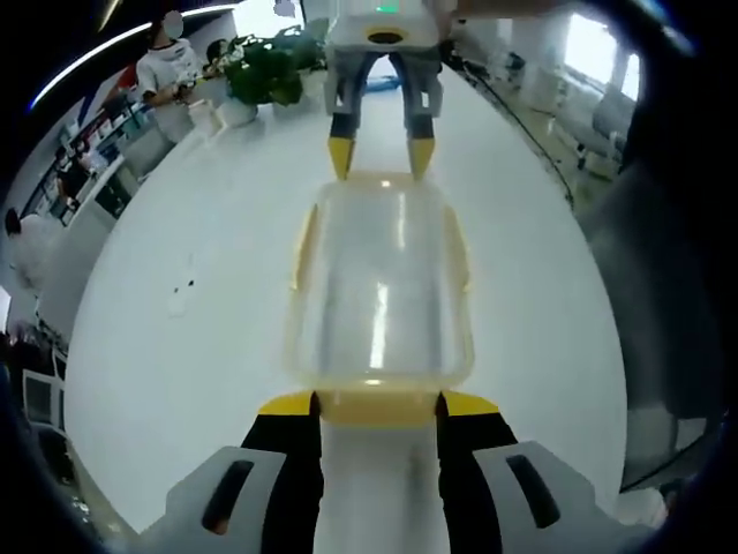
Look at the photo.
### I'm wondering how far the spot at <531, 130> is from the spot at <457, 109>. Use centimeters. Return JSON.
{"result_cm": 237}

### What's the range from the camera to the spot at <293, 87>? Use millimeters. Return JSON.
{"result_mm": 449}

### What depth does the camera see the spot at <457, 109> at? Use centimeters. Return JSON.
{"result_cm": 50}

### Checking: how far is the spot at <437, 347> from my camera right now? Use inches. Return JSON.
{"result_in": 8}

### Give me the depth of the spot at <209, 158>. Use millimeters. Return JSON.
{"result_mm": 484}

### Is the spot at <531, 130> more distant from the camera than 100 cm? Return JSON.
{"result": true}

